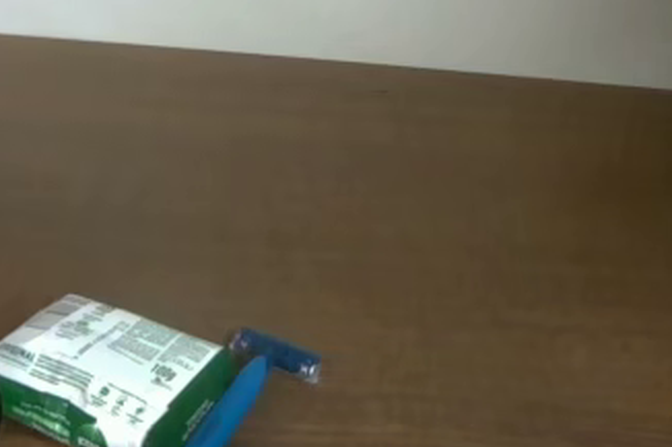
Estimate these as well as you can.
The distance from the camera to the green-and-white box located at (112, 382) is 248 millimeters.
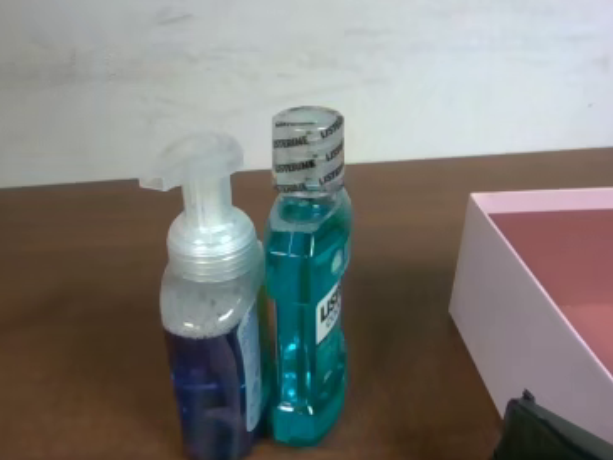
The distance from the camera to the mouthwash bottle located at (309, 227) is 243 millimeters.
